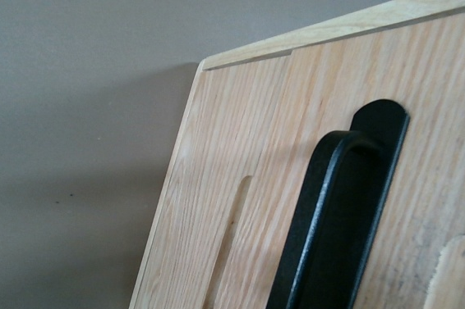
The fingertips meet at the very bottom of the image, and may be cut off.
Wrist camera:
Is the handle on the left or right of the gripper as seen in the photo? Use a full sentence. Horizontally, the handle is offset from the gripper to the right.
Compute the depth of the handle in camera coordinates. Use a full sentence. In this image, the depth of the handle is roughly 13.5 cm.
